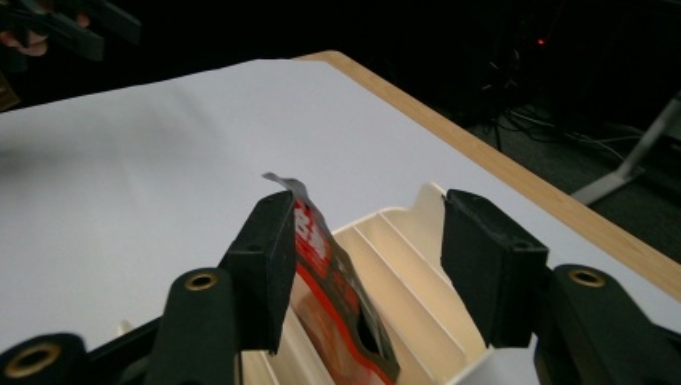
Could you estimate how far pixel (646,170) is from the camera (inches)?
61.4 in
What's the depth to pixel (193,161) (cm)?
43.3 cm
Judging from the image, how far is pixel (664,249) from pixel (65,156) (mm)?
1717 mm
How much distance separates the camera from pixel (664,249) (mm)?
1236 mm
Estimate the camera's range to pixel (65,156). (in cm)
42.7 cm
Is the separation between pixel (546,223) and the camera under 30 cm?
No
